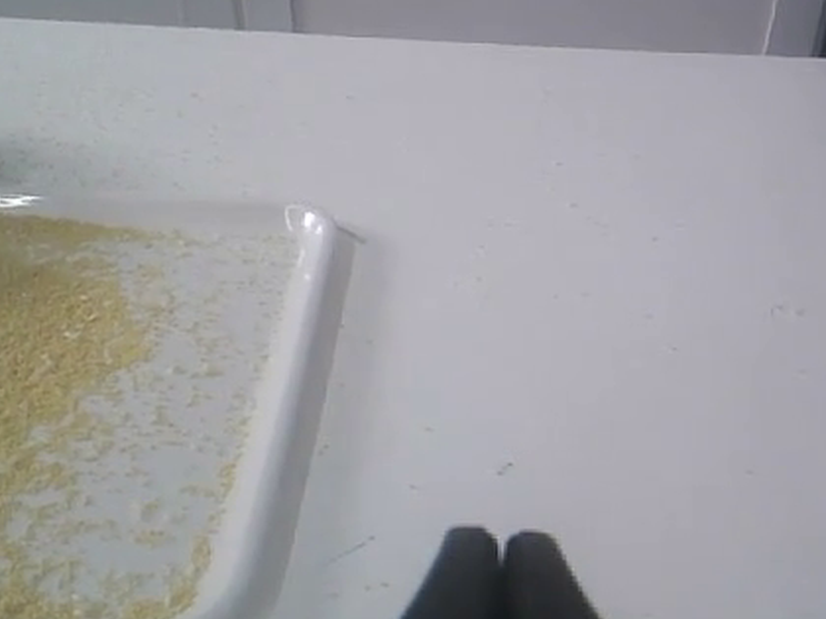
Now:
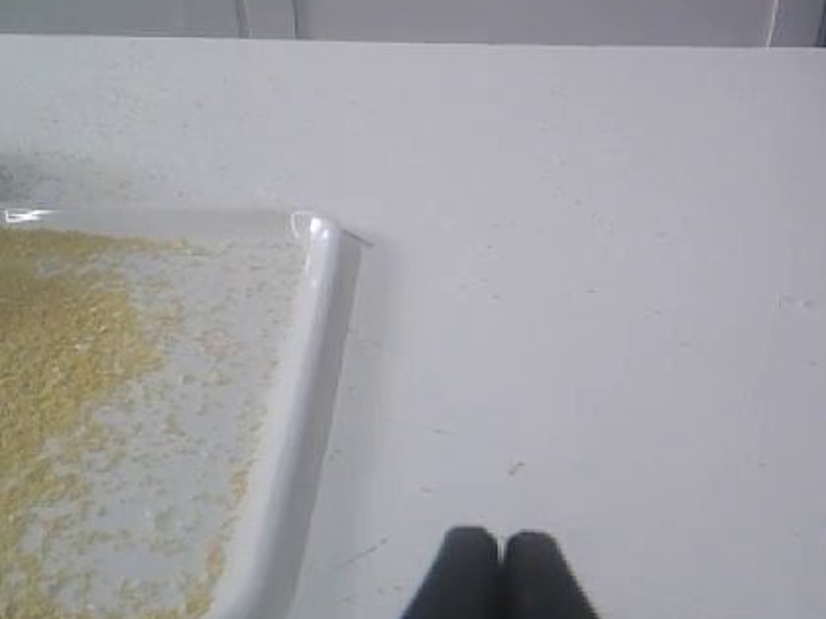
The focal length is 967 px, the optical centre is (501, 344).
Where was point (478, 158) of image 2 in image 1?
[474, 157]
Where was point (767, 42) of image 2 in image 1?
[763, 50]
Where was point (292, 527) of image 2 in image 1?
[279, 522]
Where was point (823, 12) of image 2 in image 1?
[819, 21]
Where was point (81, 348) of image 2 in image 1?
[70, 336]
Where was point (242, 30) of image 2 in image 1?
[239, 22]
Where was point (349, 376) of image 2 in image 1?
[339, 371]
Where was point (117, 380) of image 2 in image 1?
[106, 369]
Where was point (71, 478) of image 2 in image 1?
[58, 467]
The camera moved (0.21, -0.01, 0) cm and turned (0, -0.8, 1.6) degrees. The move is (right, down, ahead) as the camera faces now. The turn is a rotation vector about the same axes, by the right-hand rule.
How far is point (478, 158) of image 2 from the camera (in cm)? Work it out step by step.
Same point in image 1: (474, 157)
Lens distortion: small
With the camera's turn undone = (474, 157) rotated by (0, 0.8, -1.6) degrees = (482, 158)
Shift in x = 482 − 478 = 4 px, too small to triangulate
Depth ≈ 55.3 cm
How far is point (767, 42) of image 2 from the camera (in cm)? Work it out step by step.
Same point in image 1: (763, 50)
Lens distortion: small
With the camera's turn undone = (763, 50) rotated by (0, 0.8, -1.6) degrees = (769, 41)
Shift in x = 769 − 767 = 2 px, too small to triangulate
Depth ≈ 76.8 cm
